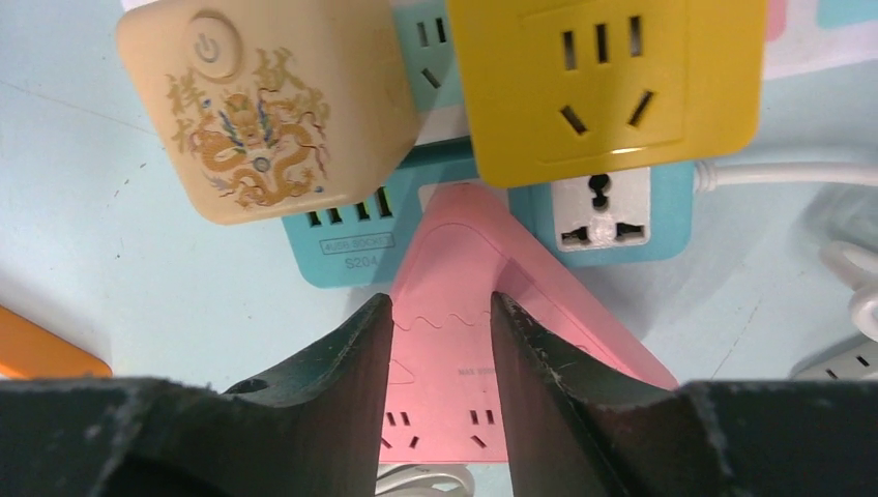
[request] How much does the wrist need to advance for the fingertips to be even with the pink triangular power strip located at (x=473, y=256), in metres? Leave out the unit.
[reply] 0.012
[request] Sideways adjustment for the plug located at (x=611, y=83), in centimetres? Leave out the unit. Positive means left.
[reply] -3.5
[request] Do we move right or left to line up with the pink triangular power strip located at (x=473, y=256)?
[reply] right
